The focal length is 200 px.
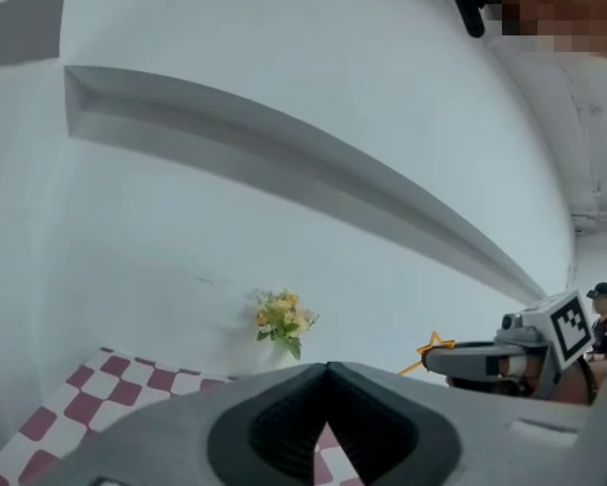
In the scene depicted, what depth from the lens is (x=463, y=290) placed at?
86.6 cm

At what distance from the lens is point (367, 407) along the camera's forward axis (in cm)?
5.7

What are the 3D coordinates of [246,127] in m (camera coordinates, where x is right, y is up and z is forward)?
(-0.169, 0.334, 0.563)

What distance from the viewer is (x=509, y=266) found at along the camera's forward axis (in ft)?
2.98

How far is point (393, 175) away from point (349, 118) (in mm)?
205

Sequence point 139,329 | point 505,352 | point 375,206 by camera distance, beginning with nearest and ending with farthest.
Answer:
point 505,352
point 139,329
point 375,206

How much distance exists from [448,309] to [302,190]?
879 mm

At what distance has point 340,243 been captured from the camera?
26.10 inches

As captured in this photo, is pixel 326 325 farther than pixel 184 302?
Yes

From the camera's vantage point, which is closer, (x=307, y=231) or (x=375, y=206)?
(x=307, y=231)

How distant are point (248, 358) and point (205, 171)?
1.848ft

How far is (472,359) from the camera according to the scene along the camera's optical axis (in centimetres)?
14.2

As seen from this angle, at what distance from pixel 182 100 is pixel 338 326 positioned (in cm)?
83.1

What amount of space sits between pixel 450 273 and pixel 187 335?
3.581ft

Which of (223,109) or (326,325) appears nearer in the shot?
(223,109)

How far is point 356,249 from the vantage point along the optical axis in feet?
2.23

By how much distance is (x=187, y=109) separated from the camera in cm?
51.6

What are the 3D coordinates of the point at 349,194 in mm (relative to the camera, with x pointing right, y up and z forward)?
(153, 165, 675)

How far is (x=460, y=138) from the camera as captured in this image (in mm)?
650

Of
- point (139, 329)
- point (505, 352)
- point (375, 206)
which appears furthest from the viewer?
point (375, 206)

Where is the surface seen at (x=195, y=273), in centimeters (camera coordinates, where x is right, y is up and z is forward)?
(-29.9, -8.0, 54.1)

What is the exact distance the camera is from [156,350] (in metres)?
0.50

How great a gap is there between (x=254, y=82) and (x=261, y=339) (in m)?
0.62
